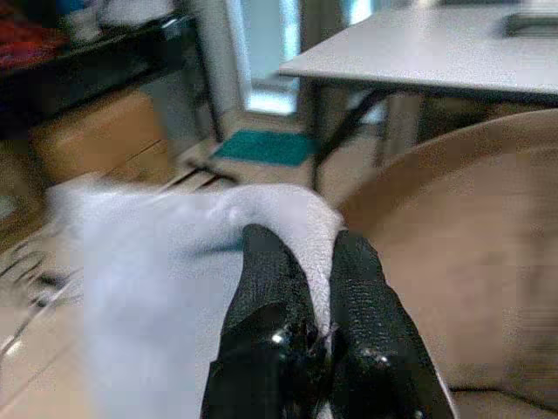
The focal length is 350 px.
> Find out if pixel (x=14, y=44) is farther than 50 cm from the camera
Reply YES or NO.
YES.
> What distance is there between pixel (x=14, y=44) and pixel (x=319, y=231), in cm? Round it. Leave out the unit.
120
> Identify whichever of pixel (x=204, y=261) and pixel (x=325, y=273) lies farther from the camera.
pixel (x=204, y=261)
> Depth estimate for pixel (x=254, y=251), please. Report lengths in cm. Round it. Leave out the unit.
8
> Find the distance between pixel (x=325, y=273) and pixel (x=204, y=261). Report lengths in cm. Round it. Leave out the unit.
5
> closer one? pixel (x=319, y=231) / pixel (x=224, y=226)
pixel (x=319, y=231)
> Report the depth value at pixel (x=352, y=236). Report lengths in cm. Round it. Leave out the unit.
8
